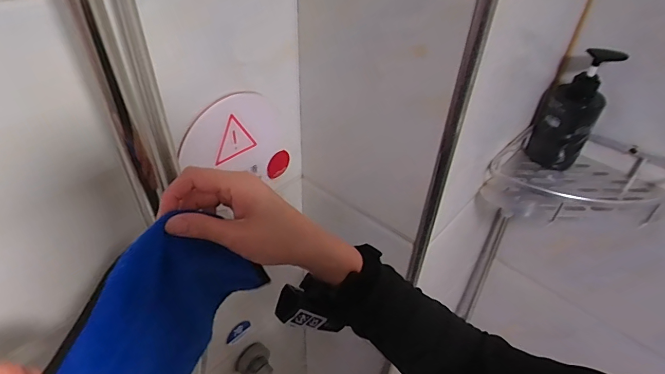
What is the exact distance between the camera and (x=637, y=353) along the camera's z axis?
0.721 meters

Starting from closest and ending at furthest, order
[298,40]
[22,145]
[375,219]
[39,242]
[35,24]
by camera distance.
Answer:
[35,24], [22,145], [39,242], [298,40], [375,219]

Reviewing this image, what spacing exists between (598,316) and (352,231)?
0.512 m

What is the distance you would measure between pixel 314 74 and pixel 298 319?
27.2 centimetres

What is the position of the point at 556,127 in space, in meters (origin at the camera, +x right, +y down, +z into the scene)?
(0.317, -0.085, 0.578)

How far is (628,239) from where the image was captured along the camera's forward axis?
0.647 m

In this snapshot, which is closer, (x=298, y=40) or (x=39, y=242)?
(x=39, y=242)

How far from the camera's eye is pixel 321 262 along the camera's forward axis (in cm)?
34.2

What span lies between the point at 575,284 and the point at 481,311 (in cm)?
20.2

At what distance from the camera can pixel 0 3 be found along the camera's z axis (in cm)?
26.7

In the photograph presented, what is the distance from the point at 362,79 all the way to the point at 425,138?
0.297 feet

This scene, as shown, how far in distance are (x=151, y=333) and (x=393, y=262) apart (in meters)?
0.320

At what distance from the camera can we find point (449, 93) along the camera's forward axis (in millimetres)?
377

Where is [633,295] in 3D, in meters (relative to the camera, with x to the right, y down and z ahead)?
(0.507, 0.183, 0.688)

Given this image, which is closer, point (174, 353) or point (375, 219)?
point (174, 353)

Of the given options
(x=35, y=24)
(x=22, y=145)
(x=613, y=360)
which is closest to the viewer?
(x=35, y=24)

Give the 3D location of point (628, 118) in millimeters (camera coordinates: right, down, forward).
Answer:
(395, -92, 546)

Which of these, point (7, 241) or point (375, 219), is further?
point (375, 219)

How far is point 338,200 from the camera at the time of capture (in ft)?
1.864

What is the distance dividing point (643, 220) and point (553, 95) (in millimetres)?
204

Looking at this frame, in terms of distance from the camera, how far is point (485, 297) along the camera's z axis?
87.3 cm

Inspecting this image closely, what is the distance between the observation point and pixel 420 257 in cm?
51.8

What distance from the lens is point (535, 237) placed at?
0.772 metres
